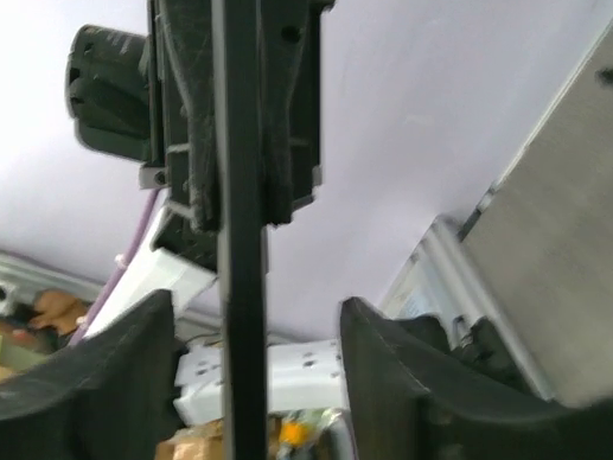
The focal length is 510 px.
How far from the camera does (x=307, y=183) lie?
21.4 centimetres

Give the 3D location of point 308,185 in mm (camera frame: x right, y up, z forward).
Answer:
(0, 18, 214)

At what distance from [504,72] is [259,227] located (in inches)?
24.91

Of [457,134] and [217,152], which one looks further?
[457,134]

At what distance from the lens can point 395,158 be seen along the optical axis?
72.0cm

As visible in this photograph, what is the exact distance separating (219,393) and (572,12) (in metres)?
0.594

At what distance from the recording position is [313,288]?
826 mm

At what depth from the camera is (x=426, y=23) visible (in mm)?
630

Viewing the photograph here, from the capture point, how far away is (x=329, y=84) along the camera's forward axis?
2.162 feet

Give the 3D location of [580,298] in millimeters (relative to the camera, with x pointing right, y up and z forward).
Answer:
(248, -62, 483)

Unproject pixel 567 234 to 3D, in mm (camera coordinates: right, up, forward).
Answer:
(255, -4, 522)

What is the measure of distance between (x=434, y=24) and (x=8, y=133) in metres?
0.559

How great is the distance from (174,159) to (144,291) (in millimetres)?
201

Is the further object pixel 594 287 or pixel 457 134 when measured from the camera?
pixel 457 134

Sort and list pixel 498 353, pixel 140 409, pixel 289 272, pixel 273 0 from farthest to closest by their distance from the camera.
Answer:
pixel 289 272 → pixel 498 353 → pixel 273 0 → pixel 140 409

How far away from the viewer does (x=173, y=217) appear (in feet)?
1.081

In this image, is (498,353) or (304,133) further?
(498,353)

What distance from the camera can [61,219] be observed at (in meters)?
0.719

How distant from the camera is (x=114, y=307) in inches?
15.83

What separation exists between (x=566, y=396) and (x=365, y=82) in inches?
16.43

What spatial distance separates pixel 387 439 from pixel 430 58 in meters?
0.644

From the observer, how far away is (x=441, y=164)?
0.731 metres

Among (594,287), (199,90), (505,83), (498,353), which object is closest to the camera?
(199,90)
